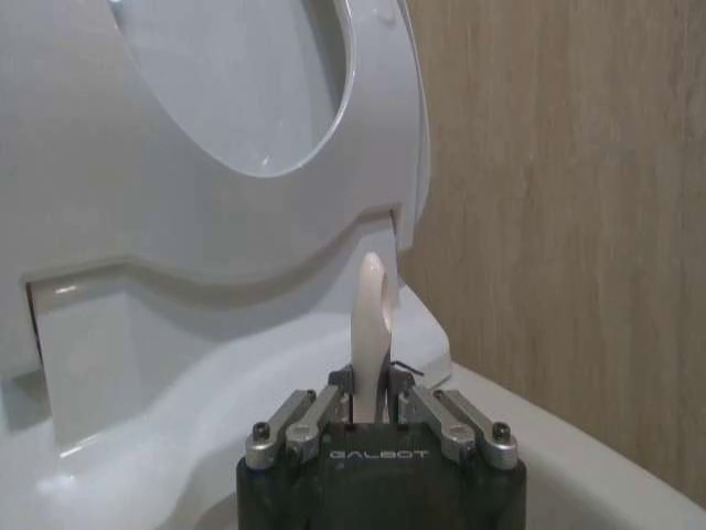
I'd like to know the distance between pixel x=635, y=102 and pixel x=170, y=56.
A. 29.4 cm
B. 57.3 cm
B.
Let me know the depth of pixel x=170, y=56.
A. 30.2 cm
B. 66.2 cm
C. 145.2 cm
A.
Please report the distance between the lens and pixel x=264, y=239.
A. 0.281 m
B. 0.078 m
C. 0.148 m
A.
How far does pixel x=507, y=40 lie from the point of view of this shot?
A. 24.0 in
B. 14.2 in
A.
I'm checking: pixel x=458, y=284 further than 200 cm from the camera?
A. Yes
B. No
B.
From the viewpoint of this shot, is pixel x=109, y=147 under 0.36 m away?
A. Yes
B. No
A.
